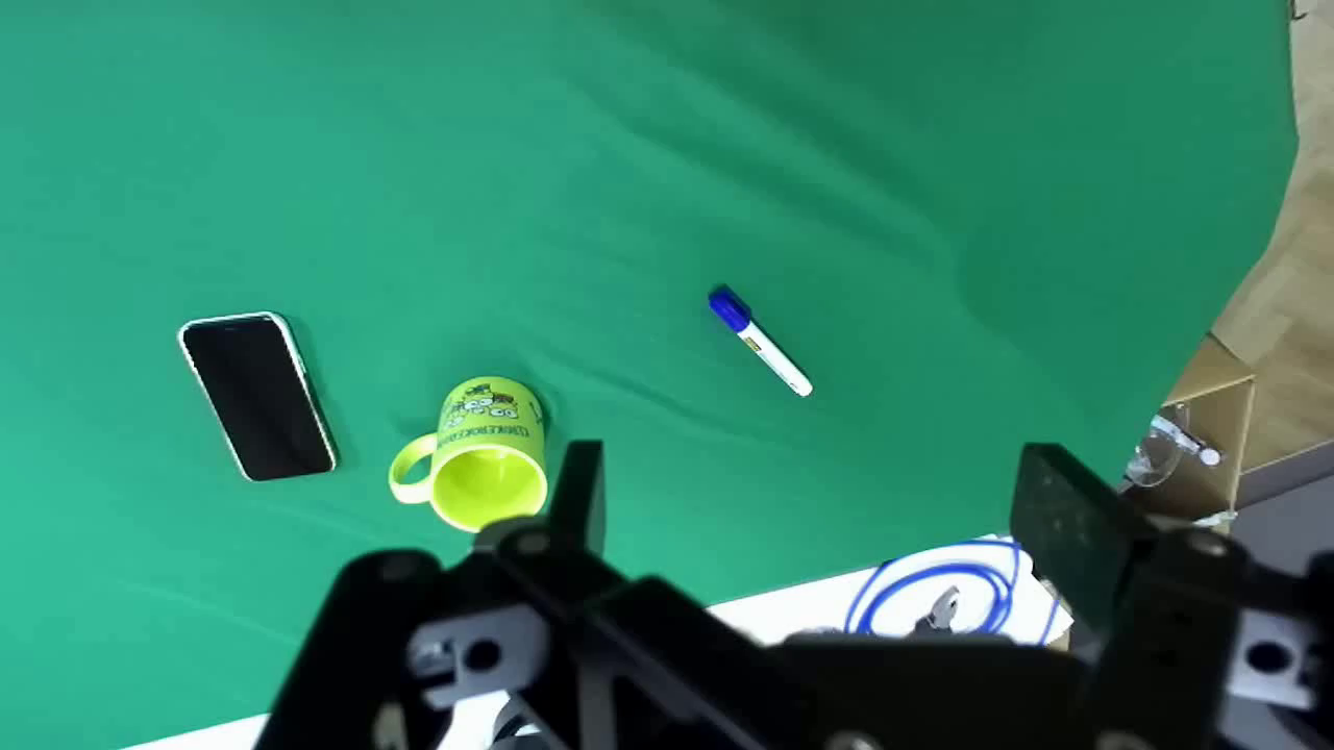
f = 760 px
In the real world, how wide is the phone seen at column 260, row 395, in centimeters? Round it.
I'd estimate 8 centimeters.
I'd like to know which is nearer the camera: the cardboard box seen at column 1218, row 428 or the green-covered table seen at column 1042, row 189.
the green-covered table
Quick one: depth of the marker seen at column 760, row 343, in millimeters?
639 millimeters from the camera.
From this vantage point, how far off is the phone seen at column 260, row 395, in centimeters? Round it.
I'd estimate 59 centimeters.
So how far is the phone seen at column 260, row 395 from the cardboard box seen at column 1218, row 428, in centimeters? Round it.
Just about 151 centimeters.
